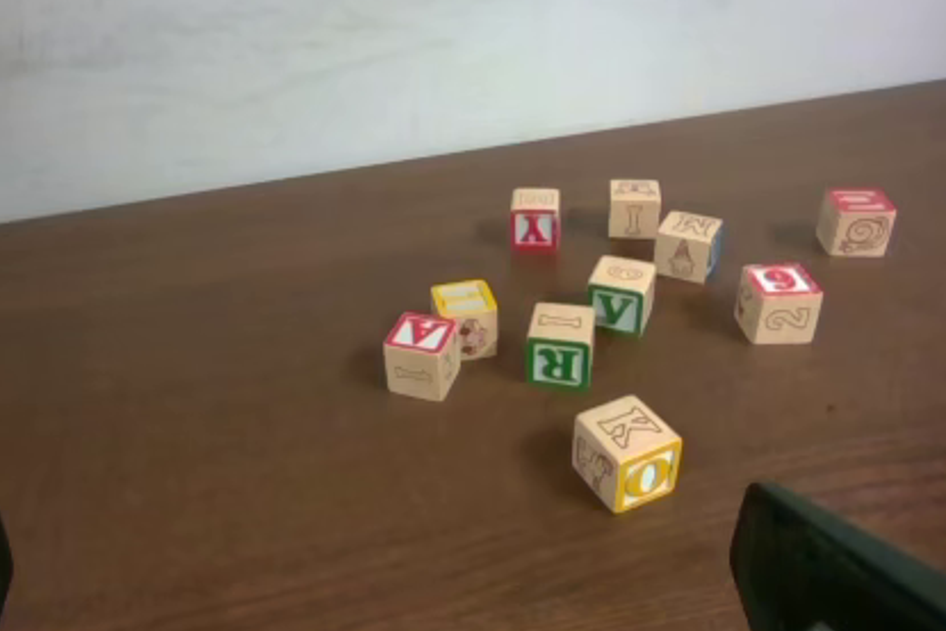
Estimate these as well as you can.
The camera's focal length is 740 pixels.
* **lateral gap to the yellow-faced cube near (625, 452):** right 9.8 centimeters
* **range to the yellow-faced cube near (625, 452):** 28.9 centimeters
